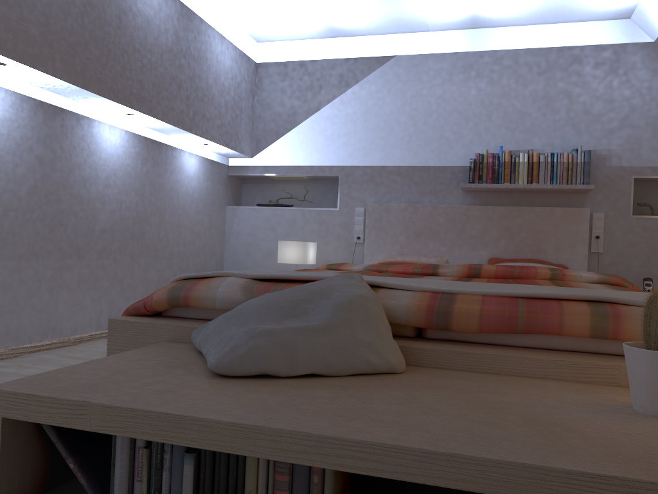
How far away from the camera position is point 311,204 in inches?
201

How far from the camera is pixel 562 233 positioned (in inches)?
163

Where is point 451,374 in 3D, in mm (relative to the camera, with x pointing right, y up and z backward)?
(308, -321, -1433)

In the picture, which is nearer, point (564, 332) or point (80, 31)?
point (564, 332)

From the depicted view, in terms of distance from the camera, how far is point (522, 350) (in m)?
1.52

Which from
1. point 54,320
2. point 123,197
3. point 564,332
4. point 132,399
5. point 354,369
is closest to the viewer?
point 132,399

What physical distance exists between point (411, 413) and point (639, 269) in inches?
145

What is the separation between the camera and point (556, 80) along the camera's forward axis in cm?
427

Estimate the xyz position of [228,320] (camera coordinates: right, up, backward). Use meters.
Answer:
(-0.26, -0.19, -1.49)

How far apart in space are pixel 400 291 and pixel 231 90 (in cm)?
326

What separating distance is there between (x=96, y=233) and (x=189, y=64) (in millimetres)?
1352

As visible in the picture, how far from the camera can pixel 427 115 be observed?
4.54m

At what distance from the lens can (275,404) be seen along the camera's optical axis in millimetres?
1084

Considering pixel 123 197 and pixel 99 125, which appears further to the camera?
pixel 123 197

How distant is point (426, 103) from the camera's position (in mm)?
4543

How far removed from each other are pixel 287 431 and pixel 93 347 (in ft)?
8.54

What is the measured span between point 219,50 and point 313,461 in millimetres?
3933

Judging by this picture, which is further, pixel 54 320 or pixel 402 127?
pixel 402 127

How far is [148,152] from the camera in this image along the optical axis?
3873mm

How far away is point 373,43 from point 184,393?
13.5 feet

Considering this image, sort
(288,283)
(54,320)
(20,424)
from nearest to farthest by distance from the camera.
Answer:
(20,424), (288,283), (54,320)

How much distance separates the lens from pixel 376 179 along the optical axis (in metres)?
4.65

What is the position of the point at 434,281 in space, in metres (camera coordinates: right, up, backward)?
(0.38, -0.12, -2.04)
